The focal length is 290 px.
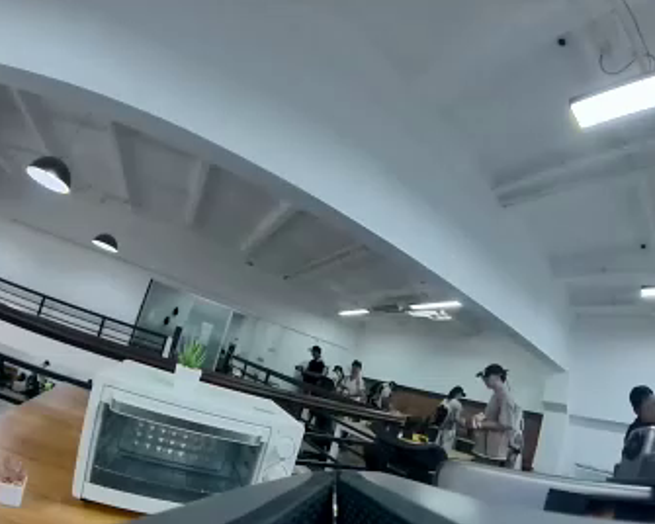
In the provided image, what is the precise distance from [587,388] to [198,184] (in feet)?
21.543

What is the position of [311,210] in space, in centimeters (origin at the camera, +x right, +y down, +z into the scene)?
(-10.1, -33.9, 195.4)

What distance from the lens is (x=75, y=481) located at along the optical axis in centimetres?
33.2

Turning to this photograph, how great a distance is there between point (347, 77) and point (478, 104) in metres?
1.130

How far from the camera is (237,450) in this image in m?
0.618

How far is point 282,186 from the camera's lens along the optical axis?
1781 mm

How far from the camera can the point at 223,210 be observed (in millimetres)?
4925

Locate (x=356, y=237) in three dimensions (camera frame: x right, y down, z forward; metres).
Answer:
(0.208, -0.178, 2.133)

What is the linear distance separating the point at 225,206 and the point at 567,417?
20.926 feet

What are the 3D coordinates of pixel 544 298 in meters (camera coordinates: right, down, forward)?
(2.882, 0.360, 3.389)

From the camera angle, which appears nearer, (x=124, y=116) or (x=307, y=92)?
(x=124, y=116)

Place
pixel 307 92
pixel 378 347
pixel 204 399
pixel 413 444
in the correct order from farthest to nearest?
pixel 378 347 > pixel 307 92 > pixel 413 444 > pixel 204 399

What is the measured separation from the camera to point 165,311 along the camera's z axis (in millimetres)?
5516

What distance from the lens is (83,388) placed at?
0.981 m

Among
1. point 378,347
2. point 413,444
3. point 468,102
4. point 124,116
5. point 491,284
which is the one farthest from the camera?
point 378,347

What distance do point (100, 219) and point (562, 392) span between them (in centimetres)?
828.6

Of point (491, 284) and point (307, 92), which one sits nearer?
point (307, 92)

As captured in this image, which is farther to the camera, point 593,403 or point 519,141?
point 593,403

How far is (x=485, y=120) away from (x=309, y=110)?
5.313 feet

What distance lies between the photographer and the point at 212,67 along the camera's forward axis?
1.623 m

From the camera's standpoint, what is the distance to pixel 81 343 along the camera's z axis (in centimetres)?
105.1

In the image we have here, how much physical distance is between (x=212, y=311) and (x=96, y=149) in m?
3.673

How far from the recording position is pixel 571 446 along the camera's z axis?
9.822 feet
